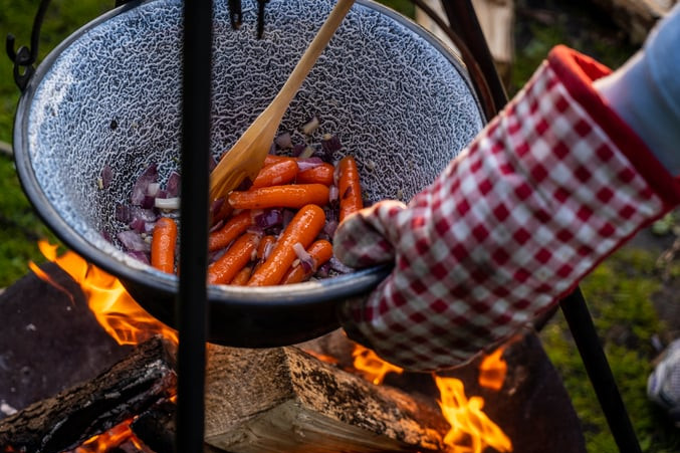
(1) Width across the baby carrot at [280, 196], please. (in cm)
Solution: 1.5 cm
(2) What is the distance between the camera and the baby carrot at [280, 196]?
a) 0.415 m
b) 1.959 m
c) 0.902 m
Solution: c
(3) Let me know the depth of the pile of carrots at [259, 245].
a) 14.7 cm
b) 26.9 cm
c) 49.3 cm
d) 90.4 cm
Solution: d
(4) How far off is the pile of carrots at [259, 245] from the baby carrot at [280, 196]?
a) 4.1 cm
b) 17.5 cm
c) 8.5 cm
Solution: a
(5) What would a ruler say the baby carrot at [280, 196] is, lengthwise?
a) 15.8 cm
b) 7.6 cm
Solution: b
